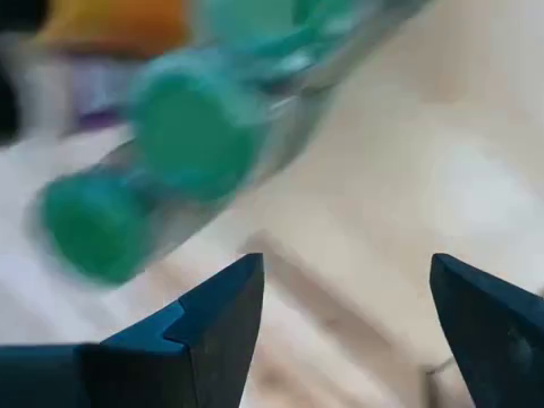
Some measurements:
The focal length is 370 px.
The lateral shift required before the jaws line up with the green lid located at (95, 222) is 8.7 cm to the left.
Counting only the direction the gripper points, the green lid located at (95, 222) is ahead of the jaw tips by 2.1 cm.
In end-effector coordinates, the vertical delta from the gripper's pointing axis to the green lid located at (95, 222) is 0.5 cm up.
